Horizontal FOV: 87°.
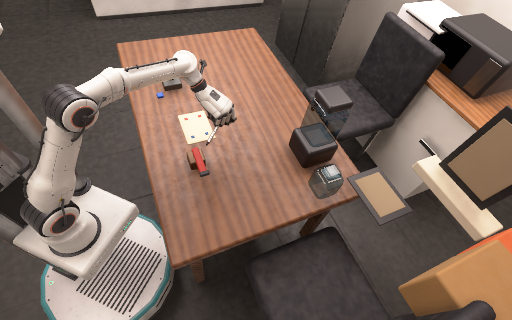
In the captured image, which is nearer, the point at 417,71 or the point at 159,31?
the point at 417,71

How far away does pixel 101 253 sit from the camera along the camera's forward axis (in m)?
0.960

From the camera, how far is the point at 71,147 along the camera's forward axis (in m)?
0.730

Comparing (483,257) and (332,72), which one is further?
(332,72)

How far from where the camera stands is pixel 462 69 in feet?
5.308

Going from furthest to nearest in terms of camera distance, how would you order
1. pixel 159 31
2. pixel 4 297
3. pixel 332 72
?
pixel 159 31 > pixel 332 72 > pixel 4 297

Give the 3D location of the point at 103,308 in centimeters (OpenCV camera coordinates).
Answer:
(-73.8, 71.8, 131.4)

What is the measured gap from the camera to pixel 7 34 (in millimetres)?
2804

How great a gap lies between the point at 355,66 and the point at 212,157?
6.881 feet

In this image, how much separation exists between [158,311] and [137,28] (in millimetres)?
2989

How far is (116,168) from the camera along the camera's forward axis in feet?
6.746

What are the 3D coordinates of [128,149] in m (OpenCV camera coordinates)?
(-1.017, -0.084, 2.167)

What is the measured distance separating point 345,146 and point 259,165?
1.425m

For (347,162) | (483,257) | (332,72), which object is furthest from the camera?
(332,72)

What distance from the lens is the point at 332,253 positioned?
51.54 inches

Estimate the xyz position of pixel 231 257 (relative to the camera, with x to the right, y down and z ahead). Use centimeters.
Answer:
(-16.0, 63.8, 177.8)

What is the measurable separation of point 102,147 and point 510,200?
342.8cm

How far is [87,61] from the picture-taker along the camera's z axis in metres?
2.711

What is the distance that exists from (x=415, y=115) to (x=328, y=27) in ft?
3.546

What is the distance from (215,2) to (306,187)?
319.5 centimetres

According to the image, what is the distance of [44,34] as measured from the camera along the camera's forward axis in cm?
287.6

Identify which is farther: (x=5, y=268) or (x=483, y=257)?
(x=5, y=268)

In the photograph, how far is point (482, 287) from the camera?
80.0 cm
